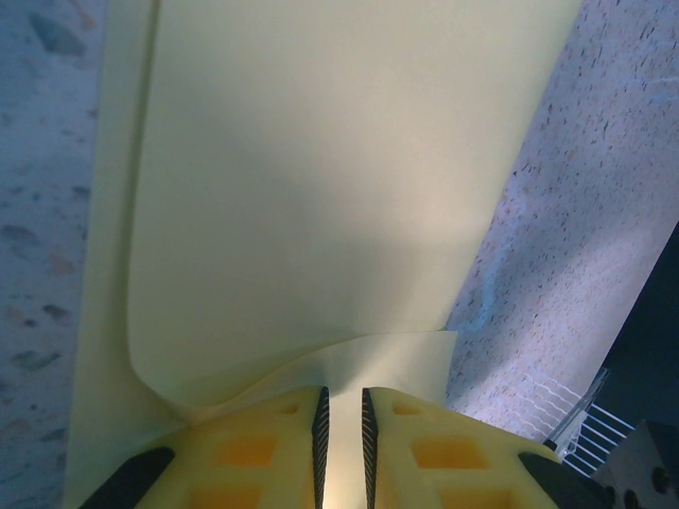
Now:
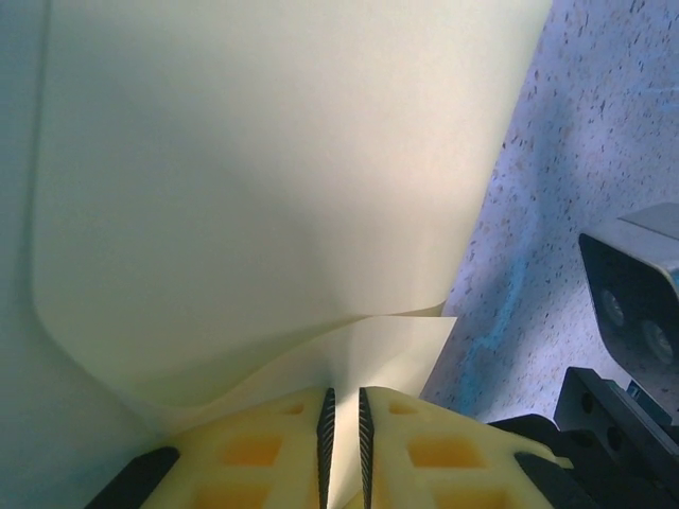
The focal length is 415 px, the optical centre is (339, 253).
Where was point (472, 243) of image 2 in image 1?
[478, 261]
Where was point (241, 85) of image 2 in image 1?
[300, 153]
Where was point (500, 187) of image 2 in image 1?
[507, 210]
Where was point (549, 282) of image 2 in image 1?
[540, 287]
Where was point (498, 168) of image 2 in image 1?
[507, 194]
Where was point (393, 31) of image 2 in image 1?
[430, 87]
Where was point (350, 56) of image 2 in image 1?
[392, 115]
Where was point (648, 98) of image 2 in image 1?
[647, 113]
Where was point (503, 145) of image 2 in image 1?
[514, 174]
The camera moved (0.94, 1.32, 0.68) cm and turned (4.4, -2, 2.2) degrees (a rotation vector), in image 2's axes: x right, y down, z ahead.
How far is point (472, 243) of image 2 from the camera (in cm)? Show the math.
Same point in image 1: (478, 261)
Lens distortion: small
Without the rotation = (478, 261) rotated by (-4.4, 2, -2.2) degrees = (496, 288)
Disparity in y = 288 - 243 = 45 px
Pixels from centre = 288 - 253 = 35 px
Depth = (focal length · move down - pixels from centre · move ahead) / disparity = (415 · 1.32 - 35 · 0.68) / 45 = (547.8 - 23.8) / 45 = 524 / 45 = 11.6 cm
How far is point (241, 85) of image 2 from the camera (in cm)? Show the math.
Same point in image 1: (300, 153)
Lens distortion: small
Without the rotation = (300, 153) rotated by (-4.4, 2, -2.2) degrees = (312, 188)
Disparity in y = 188 - 85 = 103 px
Pixels from centre = 188 - 253 = -65 px
Depth = (focal length · move down - pixels from centre · move ahead) / disparity = (415 · 1.32 - (-65) · 0.68) / 103 = (547.8 - (-44.2)) / 103 = 592 / 103 = 5.7 cm
